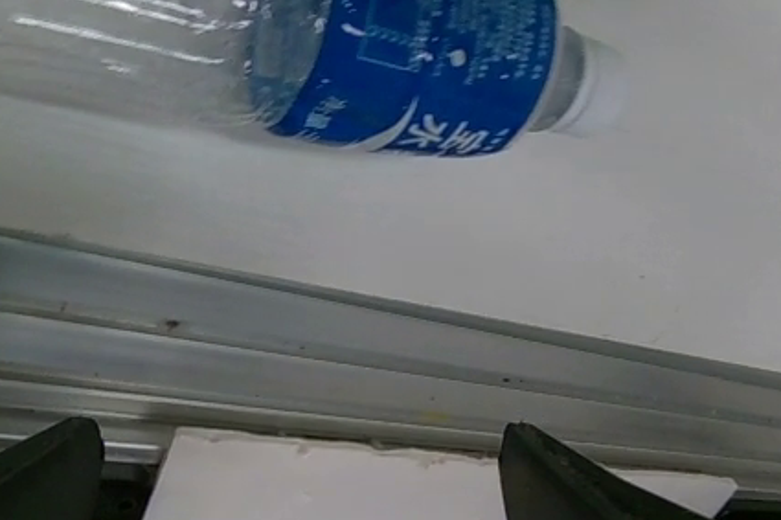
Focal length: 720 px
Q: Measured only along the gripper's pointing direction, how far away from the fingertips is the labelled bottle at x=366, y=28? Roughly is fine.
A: 85 mm
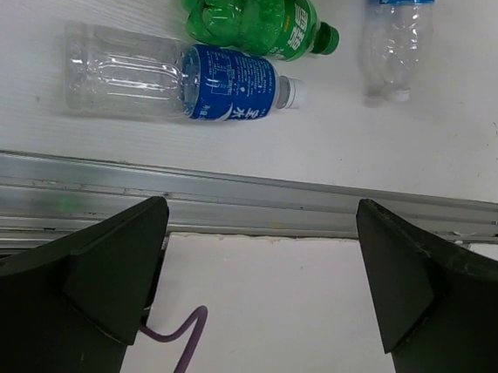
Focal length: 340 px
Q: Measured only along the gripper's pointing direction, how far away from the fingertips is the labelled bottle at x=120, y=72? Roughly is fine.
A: 136 mm
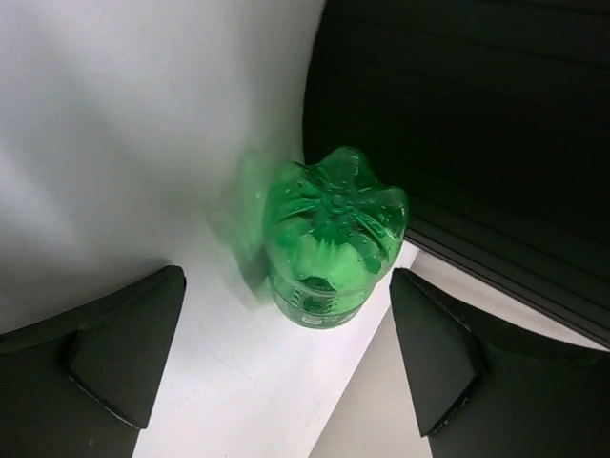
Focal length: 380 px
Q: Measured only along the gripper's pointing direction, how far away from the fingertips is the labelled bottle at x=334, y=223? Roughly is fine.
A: 12 mm
